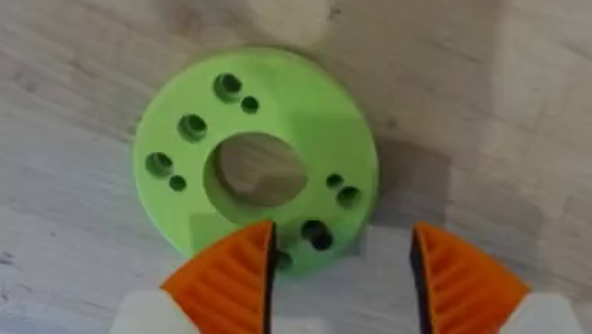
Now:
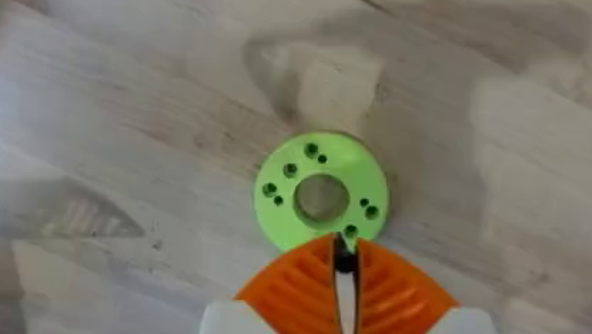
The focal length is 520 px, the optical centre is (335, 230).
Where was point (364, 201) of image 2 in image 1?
[334, 178]
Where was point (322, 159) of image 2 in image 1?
[252, 106]
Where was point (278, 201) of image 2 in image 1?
[178, 183]
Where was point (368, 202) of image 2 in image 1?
[341, 180]
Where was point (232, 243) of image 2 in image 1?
[125, 249]
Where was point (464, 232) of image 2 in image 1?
[514, 209]
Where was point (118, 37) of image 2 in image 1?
out of view
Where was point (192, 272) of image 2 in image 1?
[71, 295]
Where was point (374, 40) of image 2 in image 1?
out of view
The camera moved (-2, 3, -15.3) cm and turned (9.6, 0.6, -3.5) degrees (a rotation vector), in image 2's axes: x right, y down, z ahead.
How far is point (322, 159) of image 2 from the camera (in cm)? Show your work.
In image 1: (252, 106)
Lens distortion: small
With the camera's turn undone = (252, 106) rotated by (-9.6, -0.6, 3.5) degrees = (254, 190)
Shift in x = 254 − 322 = -68 px
Pixels from centre = 254 − 335 = -81 px
Depth = (focal length × move right − pixels from centre × move ahead) / shift = (520 × (-2) − (-81) × (-15.3)) / (-68) = (-1040 − 1239.3) / (-68) = -2279.3 / (-68) = 33.5 cm
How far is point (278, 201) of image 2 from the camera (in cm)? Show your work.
In image 1: (178, 183)
Lens distortion: small
With the camera's turn undone = (178, 183) rotated by (-9.6, -0.6, 3.5) degrees = (173, 261)
Shift in x = 173 − 278 = -105 px
Pixels from centre = 173 − 335 = -162 px
Depth = (focal length × move right − pixels from centre × move ahead) / shift = (520 × (-2) − (-162) × (-15.3)) / (-105) = (-1040 − 2478.6) / (-105) = -3518.6 / (-105) = 33.5 cm
